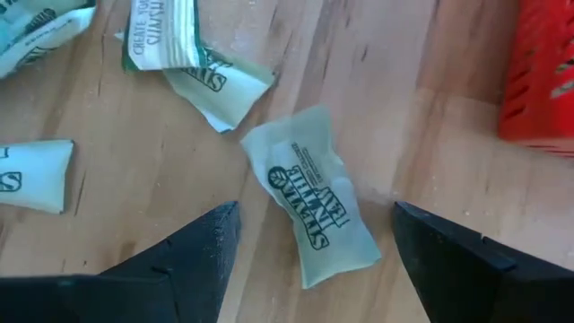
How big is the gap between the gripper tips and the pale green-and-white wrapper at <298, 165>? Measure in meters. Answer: Straight-line range from the fingertips to the pale green-and-white wrapper at <298, 165>: 0.019 m.
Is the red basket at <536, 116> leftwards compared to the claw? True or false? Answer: false
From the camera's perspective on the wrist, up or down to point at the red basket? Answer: In the camera picture, the vertical way to aim at the red basket is up.
